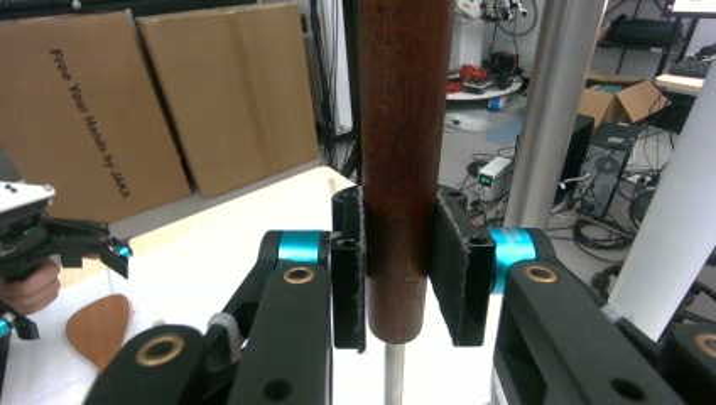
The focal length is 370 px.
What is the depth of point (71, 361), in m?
0.451
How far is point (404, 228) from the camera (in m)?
0.091
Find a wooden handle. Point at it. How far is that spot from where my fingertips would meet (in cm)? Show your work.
Where the fingertips would meet: pixel (387, 223), depth ≈ 11.2 cm
Wooden handle: pixel (406, 27), depth ≈ 7.1 cm
Ahead = object depth − fingertip depth = 7.1 − 11.2 = -4.1 cm
Right of the fingertips ≈ 0.0 cm
Down from the fingertips ≈ -4.0 cm
Distance = √(ahead² + right² + down²) = √((-4.1)² + 0.0² + (-4.0)²) = 5.7 cm
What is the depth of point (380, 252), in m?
0.096
